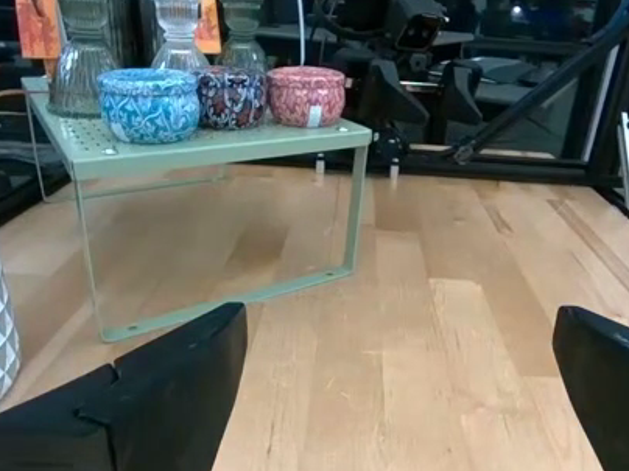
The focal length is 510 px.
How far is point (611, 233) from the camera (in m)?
0.592
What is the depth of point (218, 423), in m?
0.092
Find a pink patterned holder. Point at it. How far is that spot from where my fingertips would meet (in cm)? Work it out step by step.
Where the fingertips would meet: pixel (398, 327), depth ≈ 11.0 cm
Pink patterned holder: pixel (304, 86), depth ≈ 37.8 cm
Ahead = object depth − fingertip depth = 37.8 − 11.0 = 26.8 cm
Right of the fingertips ≈ -4.6 cm
Down from the fingertips ≈ -13.4 cm
Distance = √(ahead² + right² + down²) = √(26.8² + (-4.6)² + (-13.4)²) = 30.3 cm
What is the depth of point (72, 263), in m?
0.452
